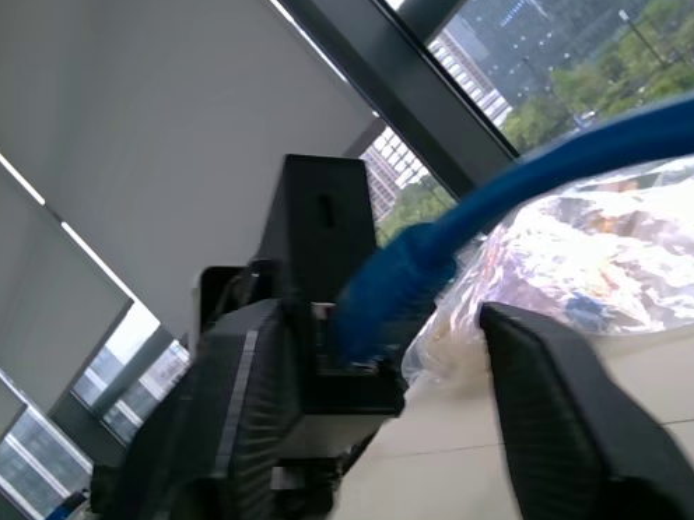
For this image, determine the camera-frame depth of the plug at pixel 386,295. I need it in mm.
It's about 81 mm away.

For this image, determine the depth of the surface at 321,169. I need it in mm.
It's about 136 mm away.

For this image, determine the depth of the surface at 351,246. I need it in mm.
It's about 125 mm away.

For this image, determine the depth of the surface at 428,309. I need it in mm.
It's about 82 mm away.

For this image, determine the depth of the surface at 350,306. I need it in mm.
It's about 91 mm away.

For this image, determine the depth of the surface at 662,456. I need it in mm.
It's about 63 mm away.

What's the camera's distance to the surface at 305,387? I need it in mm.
Around 100 mm.

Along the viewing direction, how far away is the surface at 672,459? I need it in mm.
It's about 63 mm away.

